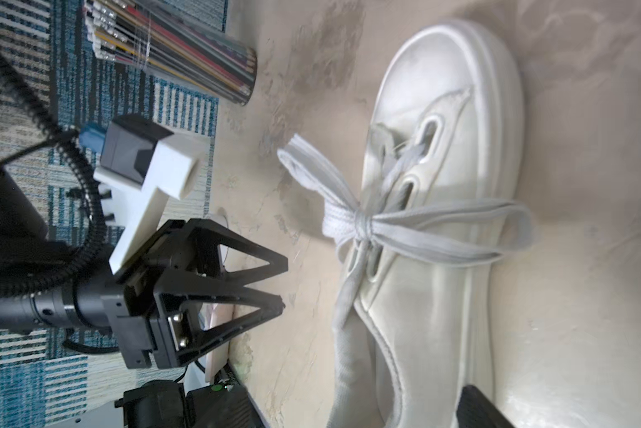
Would the tool's pointing direction hit within 2 centimeters of the knot?
1: No
2: Yes
Answer: 1
In gripper coordinates, how is the sneaker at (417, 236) offset from the fingertips?
1: right: 3.2 centimeters / up: 3.0 centimeters / forward: 5.9 centimeters
2: left: 3.2 centimeters / down: 3.0 centimeters / forward: 5.9 centimeters
3: right: 3.2 centimeters / down: 3.0 centimeters / forward: 5.9 centimeters
4: left: 3.2 centimeters / up: 3.0 centimeters / forward: 5.9 centimeters
Answer: 1
